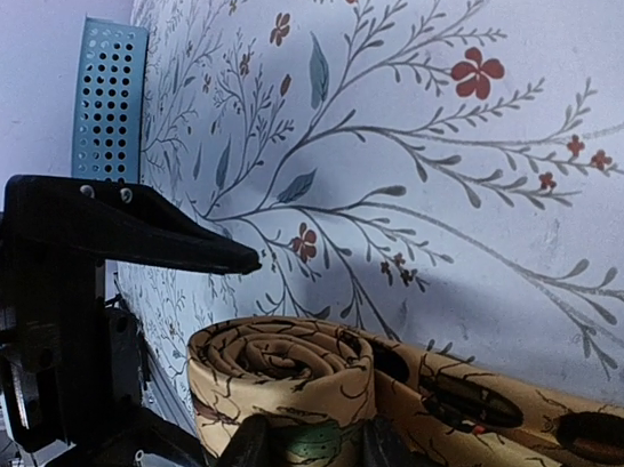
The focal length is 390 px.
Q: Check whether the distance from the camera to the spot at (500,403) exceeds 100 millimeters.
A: No.
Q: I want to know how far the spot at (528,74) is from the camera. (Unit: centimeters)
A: 7.3 centimeters.
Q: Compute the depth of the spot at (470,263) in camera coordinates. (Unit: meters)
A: 0.090 meters.
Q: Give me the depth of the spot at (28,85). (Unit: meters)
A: 0.545 meters.
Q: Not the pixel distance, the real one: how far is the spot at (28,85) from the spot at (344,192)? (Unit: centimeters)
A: 72.0 centimeters.
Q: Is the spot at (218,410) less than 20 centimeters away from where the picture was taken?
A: Yes.
